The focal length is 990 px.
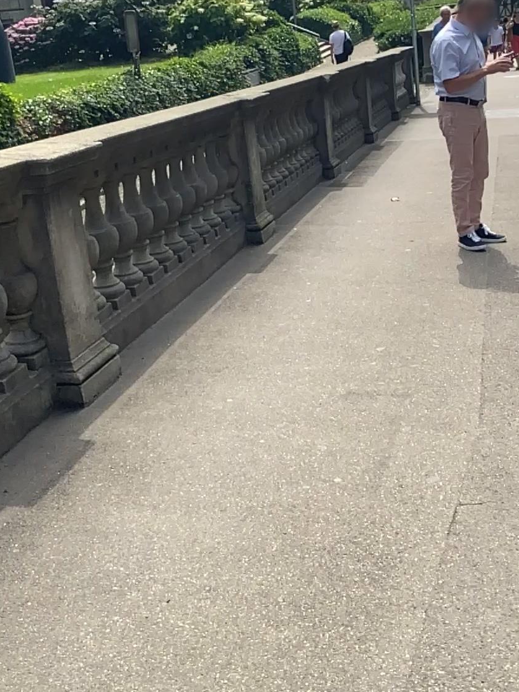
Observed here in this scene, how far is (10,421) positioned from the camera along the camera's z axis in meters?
3.81

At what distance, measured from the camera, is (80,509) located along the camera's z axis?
3.26 metres

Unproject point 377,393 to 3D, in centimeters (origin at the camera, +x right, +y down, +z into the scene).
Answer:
(49, 19, 410)

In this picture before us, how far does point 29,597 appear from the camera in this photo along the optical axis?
2.77 m

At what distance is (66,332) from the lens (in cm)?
413

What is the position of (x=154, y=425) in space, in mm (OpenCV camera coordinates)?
(-409, 310, 3894)

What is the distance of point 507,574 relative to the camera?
8.97ft

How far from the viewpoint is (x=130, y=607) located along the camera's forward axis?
2.70 metres

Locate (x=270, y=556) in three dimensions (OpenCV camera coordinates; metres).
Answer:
(0.03, 0.61, 2.92)

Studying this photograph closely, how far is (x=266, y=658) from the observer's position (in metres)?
2.45

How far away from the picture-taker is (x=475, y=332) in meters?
4.76

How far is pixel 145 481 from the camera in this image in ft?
11.3
